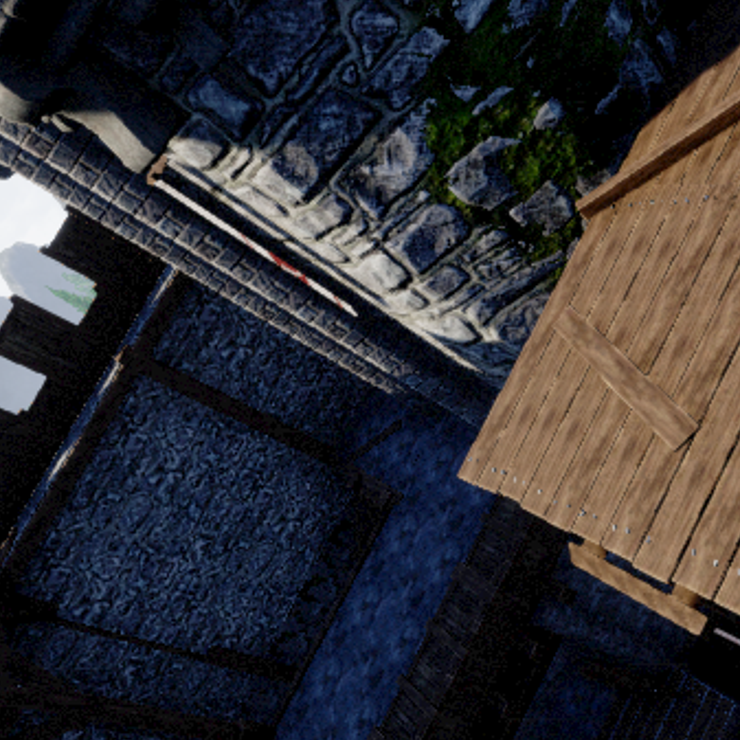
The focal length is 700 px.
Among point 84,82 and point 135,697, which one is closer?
point 84,82

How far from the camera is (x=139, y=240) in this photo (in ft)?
37.9

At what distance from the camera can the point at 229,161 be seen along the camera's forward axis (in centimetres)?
720

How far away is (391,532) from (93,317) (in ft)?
24.4

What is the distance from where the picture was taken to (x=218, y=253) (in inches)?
357

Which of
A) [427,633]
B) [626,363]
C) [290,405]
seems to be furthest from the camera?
[290,405]

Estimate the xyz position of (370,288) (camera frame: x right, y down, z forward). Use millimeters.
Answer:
(56, -963, 8786)

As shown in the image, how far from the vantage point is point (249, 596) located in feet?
54.2

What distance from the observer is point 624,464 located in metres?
4.82

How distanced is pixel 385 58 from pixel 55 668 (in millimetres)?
13877

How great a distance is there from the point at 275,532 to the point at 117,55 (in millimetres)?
11982

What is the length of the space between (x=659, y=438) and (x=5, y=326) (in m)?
13.4

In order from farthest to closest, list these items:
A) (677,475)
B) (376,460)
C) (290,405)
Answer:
(290,405) → (376,460) → (677,475)

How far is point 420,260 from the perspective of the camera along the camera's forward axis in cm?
778

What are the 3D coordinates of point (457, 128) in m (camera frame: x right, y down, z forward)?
(0.86, -2.23, 6.69)

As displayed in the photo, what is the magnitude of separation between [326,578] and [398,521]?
4.67m

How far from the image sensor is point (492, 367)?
9.36 m

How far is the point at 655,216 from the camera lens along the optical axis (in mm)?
5840

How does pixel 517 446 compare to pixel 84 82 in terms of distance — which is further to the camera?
pixel 84 82

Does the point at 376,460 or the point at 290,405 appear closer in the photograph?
the point at 376,460

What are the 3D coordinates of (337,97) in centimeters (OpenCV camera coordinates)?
(-24, -239, 657)

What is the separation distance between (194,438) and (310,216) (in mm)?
9027

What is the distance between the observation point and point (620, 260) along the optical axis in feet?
19.5
